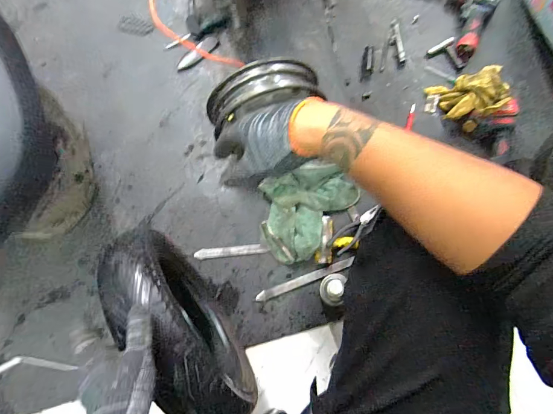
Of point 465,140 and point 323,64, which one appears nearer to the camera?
point 465,140

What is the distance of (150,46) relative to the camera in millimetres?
998

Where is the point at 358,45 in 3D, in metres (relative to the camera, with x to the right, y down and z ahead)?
(0.230, -0.450, 0.937)

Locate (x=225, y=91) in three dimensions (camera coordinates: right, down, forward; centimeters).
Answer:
(-10.1, -23.2, 68.8)

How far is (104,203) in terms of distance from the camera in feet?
2.927

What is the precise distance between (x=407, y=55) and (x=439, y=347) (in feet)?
2.700

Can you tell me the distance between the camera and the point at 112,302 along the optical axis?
0.469 meters

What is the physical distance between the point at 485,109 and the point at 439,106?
123 mm

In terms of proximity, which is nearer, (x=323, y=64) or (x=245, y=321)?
(x=245, y=321)

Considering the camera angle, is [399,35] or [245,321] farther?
[399,35]

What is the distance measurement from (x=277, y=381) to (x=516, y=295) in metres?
0.629

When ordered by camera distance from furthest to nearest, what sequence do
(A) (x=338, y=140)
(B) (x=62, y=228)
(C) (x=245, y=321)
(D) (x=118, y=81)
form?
(D) (x=118, y=81) → (B) (x=62, y=228) → (C) (x=245, y=321) → (A) (x=338, y=140)

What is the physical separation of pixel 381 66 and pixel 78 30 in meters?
0.867

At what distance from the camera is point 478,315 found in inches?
11.11

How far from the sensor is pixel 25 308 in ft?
2.753

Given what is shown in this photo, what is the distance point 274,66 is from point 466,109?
474mm

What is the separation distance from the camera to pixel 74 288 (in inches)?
33.17

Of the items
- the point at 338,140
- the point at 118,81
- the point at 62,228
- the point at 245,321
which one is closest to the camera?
the point at 338,140

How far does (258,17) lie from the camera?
3.269 ft

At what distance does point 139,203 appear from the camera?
35.09 inches

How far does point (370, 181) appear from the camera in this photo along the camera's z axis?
12.36 inches

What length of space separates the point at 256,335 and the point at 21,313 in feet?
1.848

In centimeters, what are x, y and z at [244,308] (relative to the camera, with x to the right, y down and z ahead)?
(-7.4, 23.9, 79.8)
